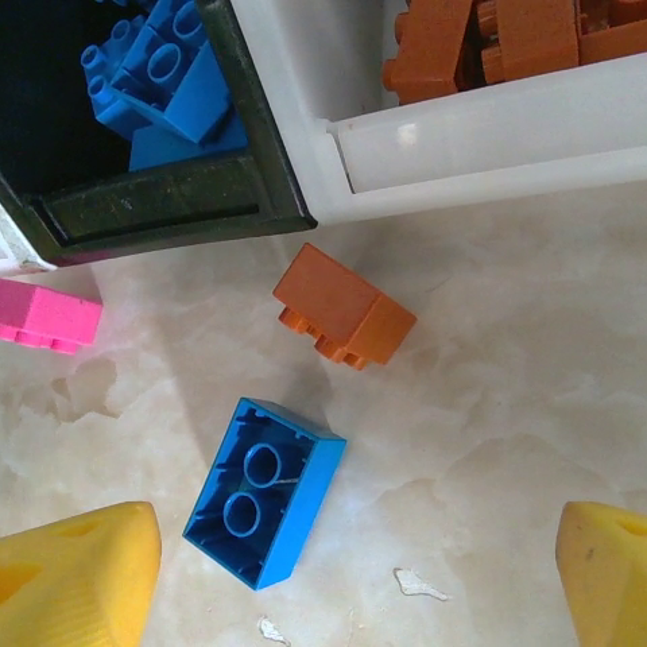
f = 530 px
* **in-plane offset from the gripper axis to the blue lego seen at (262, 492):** left: 1.1 in, down: 1.7 in
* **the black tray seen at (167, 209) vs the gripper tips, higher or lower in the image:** higher
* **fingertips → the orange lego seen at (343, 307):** 2.8 in
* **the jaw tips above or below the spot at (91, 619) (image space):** above
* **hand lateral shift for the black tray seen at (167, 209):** left: 2.5 in
